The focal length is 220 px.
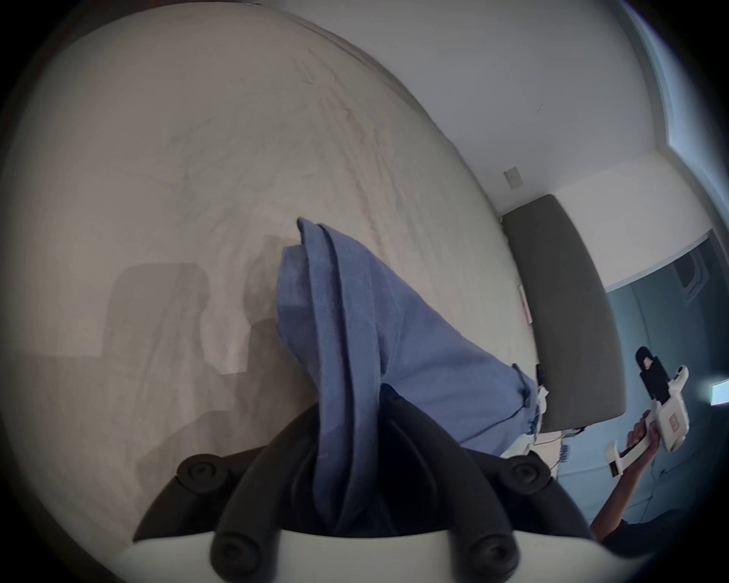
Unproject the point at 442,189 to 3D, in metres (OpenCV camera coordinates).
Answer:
(0.165, -0.218, 0.408)

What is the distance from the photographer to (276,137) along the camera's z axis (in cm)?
13.6

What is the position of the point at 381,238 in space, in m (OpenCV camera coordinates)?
(0.015, -0.049, 0.189)

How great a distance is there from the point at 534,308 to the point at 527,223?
0.633m

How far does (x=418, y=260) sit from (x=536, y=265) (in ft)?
4.330

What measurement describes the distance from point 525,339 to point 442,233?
0.704 meters

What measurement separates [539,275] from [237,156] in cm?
146.8

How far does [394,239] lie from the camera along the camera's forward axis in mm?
203

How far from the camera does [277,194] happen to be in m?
0.125

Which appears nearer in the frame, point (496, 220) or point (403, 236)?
point (403, 236)

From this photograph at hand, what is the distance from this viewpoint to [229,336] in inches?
3.35

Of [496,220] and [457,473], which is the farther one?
[496,220]

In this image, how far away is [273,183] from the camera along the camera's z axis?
0.124 meters

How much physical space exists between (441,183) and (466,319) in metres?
0.322

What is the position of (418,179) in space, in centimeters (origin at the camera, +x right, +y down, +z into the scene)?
(8.9, -18.7, 32.1)

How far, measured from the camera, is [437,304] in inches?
8.95

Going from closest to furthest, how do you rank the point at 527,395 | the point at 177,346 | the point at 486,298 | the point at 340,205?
1. the point at 177,346
2. the point at 340,205
3. the point at 527,395
4. the point at 486,298

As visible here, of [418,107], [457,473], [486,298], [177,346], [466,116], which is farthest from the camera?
[466,116]

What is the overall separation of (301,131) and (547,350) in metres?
1.323

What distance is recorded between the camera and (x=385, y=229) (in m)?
0.198

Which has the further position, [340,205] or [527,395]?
[527,395]

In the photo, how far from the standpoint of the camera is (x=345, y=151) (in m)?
0.196

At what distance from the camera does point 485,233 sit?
0.633 meters
